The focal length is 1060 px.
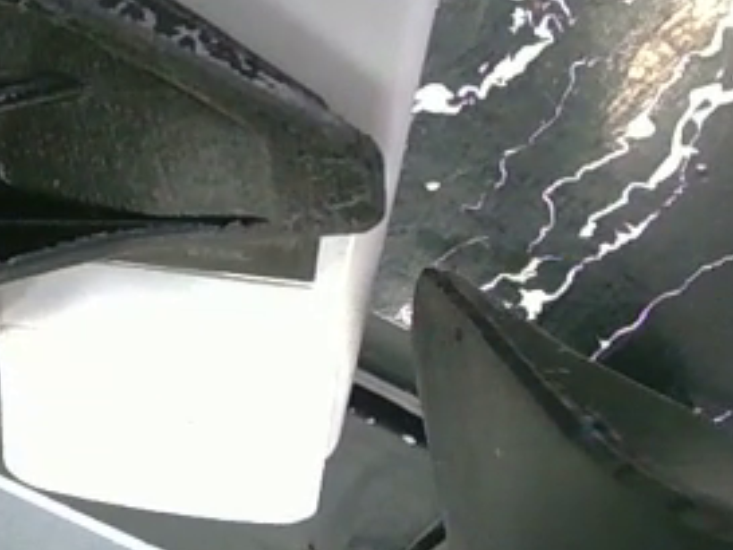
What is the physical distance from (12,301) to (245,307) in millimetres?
32

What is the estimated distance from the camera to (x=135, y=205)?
11.5 cm

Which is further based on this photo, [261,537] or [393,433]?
[261,537]

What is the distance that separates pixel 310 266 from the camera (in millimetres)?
133

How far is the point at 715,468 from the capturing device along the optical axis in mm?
84

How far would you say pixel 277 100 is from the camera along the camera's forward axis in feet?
0.340

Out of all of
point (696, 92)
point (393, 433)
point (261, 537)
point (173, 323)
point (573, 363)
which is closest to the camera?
point (573, 363)

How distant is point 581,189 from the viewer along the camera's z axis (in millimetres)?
315

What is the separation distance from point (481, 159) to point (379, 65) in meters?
0.205

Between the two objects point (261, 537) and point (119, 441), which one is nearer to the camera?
point (119, 441)

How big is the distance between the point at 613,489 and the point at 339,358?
0.069 metres

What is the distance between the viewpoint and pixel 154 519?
0.431m

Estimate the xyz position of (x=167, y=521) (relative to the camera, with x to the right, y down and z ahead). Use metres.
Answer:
(-0.081, 0.100, 0.432)

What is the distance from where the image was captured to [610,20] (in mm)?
279

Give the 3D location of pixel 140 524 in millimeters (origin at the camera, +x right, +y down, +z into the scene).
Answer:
(-93, 102, 435)

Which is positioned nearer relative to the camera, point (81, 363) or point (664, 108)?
point (81, 363)

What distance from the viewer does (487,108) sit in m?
0.299

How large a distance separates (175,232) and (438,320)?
3.7 cm

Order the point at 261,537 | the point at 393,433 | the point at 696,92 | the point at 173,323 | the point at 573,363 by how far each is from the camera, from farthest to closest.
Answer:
1. the point at 261,537
2. the point at 393,433
3. the point at 696,92
4. the point at 173,323
5. the point at 573,363

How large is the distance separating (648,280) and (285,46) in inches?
9.81

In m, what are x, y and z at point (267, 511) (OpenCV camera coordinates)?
(-0.016, 0.036, 0.166)

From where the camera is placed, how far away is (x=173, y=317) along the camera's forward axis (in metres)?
0.141

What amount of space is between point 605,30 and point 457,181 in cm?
6.2
